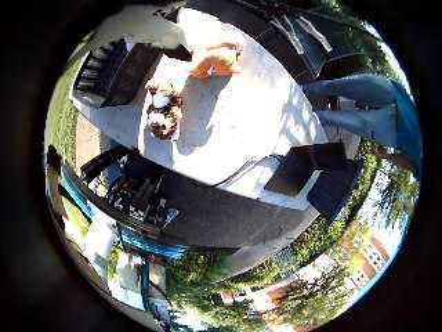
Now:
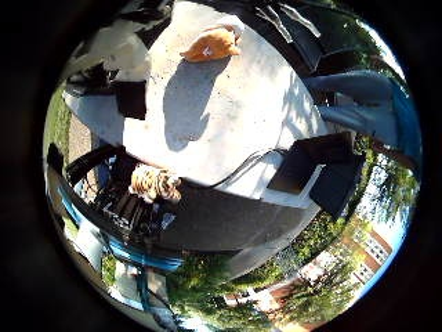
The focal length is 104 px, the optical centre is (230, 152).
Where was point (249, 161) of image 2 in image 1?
[247, 164]
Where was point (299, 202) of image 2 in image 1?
[296, 204]
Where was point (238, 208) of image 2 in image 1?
[239, 206]
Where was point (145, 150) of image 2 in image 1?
[157, 153]
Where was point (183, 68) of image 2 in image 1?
[190, 83]
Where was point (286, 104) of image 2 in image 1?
[284, 114]
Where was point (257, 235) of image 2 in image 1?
[257, 234]
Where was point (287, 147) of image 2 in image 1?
[284, 153]
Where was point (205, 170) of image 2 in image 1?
[208, 172]
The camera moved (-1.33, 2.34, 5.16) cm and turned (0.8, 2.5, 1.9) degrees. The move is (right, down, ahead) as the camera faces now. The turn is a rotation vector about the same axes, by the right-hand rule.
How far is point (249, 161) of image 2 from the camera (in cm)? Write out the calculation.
Match in image 1: (247, 164)
Lens distortion: small
With the camera's turn undone = (247, 164) rotated by (-0.8, -2.5, -1.9) degrees = (243, 165)
Shift in x = 243 - 249 = -6 px, too small to triangulate
Estimated depth ~ 37.3 cm
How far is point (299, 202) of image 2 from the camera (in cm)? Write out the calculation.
Match in image 1: (296, 204)
Lens distortion: too large to triangulate
Estimated depth ~ 67.6 cm
